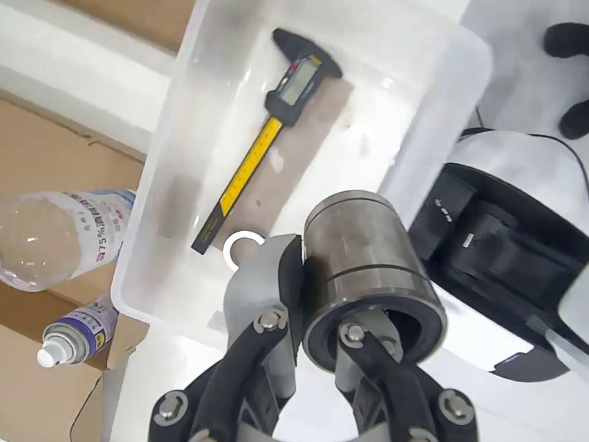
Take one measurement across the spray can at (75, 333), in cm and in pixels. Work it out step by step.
Physical span ~ 4.5 cm
Edge pixels: (65, 315), (89, 358)
Span in pixels = sqrt((89 - 65)**2 + (358 - 315)**2) = 49 px
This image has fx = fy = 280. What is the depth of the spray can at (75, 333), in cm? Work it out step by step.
Distance = focal length * physical span / span in pixels = 280 * 4.5 / 49 = 25.7 cm
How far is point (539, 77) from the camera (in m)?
0.901
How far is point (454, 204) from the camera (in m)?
0.804
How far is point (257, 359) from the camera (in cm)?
8.6
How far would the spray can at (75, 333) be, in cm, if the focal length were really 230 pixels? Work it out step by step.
Distance = focal length * physical span / span in pixels = 230 * 4.5 / 49 = 21.1 cm
